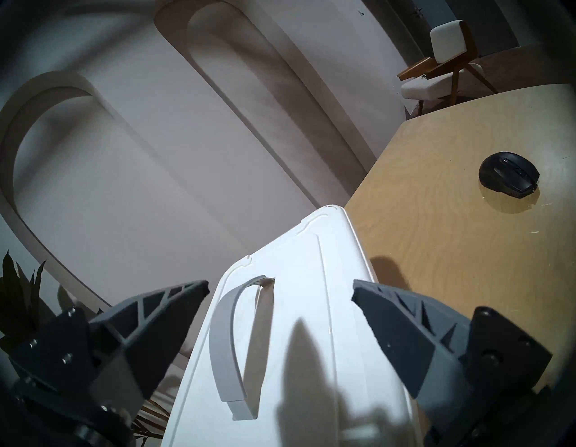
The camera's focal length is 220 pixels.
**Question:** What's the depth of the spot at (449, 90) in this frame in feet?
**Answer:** 5.5 feet.

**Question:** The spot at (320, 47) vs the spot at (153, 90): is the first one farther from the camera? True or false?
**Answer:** True.

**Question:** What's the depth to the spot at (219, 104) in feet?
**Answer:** 4.0 feet.

